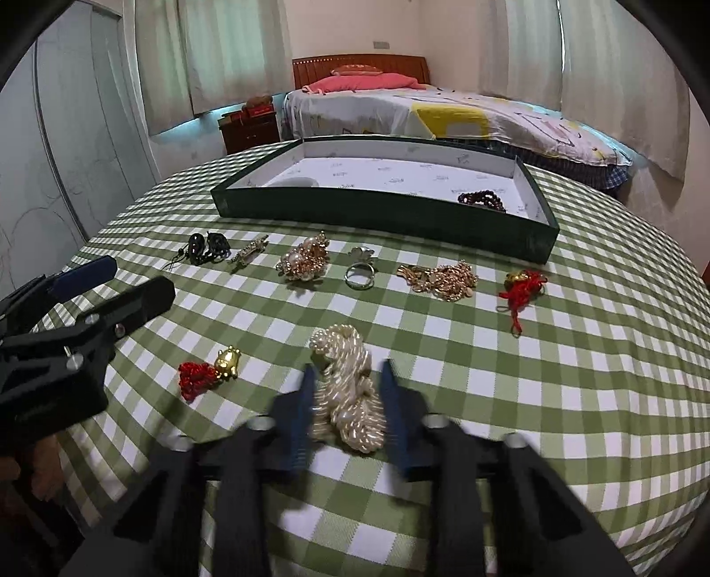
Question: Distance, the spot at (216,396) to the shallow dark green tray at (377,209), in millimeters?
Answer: A string stretched from the spot at (216,396) to the shallow dark green tray at (377,209) would measure 170 mm.

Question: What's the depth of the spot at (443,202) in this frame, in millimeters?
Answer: Seen from the camera, the spot at (443,202) lies at a depth of 174 mm.

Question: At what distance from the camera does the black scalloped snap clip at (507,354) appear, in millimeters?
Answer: No black scalloped snap clip in view, so I can't say.

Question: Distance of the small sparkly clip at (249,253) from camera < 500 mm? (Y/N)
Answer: Y

